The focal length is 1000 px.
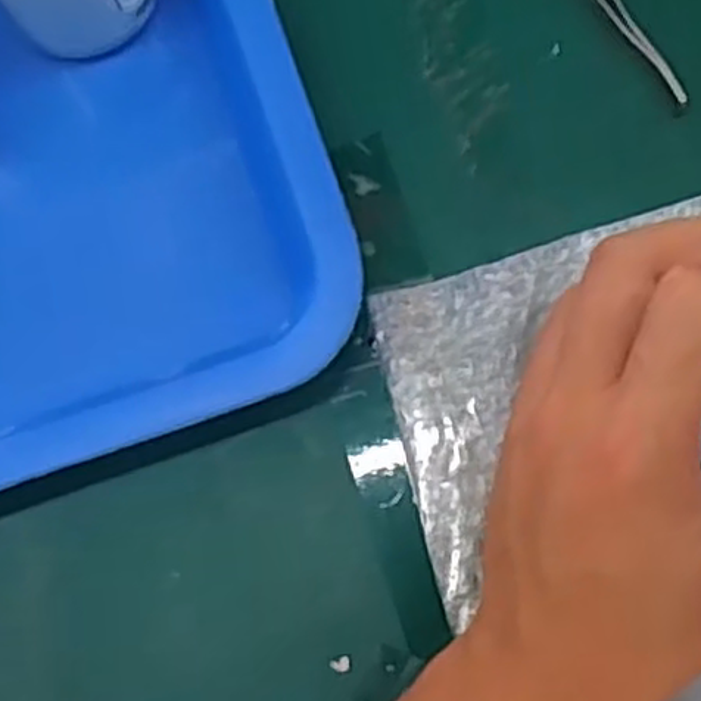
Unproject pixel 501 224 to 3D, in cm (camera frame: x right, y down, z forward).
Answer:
(5.0, -4.0, 33.0)

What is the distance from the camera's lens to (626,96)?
0.33 m

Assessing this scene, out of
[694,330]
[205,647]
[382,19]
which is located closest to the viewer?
[694,330]

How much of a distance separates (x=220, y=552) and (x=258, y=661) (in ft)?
0.12

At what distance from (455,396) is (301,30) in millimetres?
135

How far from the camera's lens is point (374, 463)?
1.050 ft

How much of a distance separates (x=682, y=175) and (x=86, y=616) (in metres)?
0.24

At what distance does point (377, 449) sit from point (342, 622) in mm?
56

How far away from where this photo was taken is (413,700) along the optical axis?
0.28 meters

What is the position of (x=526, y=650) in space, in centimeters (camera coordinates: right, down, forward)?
(4.7, 7.9, 25.7)

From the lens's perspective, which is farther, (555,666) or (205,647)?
(205,647)

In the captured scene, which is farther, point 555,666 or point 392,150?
point 392,150

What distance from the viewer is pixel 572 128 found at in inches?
13.13

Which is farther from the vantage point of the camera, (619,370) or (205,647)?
(205,647)

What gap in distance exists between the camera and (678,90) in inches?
12.91

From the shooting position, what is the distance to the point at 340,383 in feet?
1.07

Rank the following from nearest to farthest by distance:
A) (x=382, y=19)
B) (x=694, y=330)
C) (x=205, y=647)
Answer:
(x=694, y=330), (x=205, y=647), (x=382, y=19)

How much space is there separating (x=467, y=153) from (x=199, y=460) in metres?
0.13

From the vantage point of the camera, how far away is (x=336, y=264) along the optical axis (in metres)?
0.30

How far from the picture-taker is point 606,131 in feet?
1.09

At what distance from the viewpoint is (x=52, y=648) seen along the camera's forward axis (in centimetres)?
32.0

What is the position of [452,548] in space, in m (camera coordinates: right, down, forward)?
(0.032, 0.063, 0.311)

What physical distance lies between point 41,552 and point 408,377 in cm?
13.3
